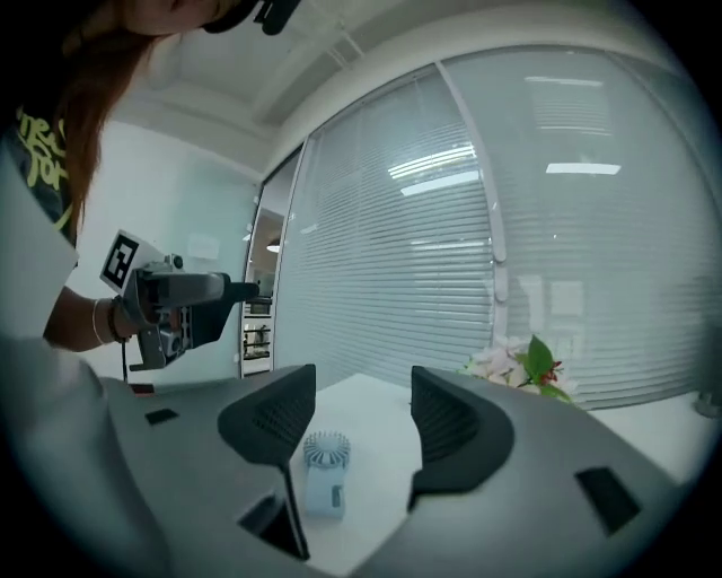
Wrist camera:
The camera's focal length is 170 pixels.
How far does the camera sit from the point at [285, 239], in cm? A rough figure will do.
That's 102 cm.

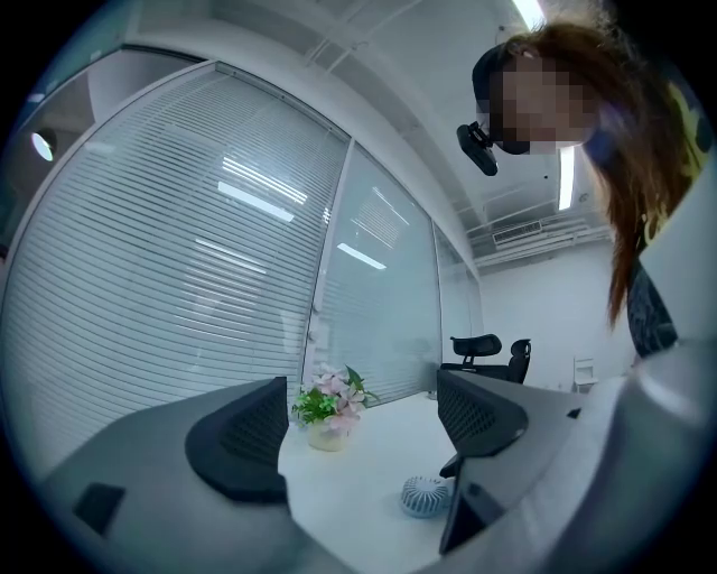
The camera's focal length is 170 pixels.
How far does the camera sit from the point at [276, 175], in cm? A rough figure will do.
That's 56 cm.

